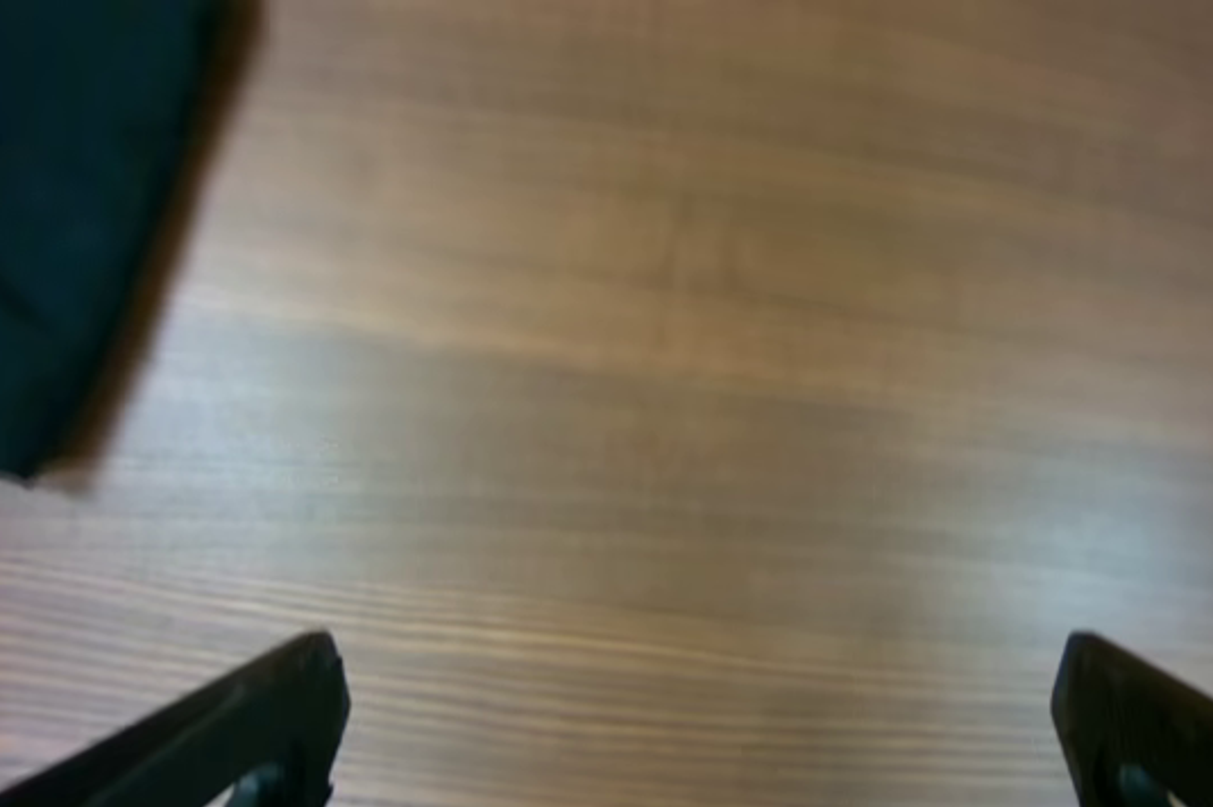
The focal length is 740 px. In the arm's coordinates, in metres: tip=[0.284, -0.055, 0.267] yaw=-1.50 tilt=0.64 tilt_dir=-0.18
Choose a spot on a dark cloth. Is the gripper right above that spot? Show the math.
Dark cloth: pixel (94, 64)
Going straight down, the gripper lands at: (601, 564)
Error right in the image ≈ -0.236 m
Error up in the image ≈ 0.220 m
Image right, in the arm's axes = (cos(yaw), sin(yaw)) = (cos(-1.50), sin(-1.50)) = (0.071, -0.997)
Image up, in the arm's axes = (-sin(yaw), cos(yaw)) = (0.997, 0.071)
Move = error right * image right + error up * image up = -0.236 * (0.071, -0.997) + 0.220 * (0.997, 0.071) = (0.203, 0.251) m
Goal = tip + move = (0.284, -0.055) + (0.203, 0.251) = (0.487, 0.196) m
Length of the move = sqrt(0.203^2 + 0.251^2) = 0.323 m
Lined up (within 0.02 m)? 0.323 >= 0.02, so no
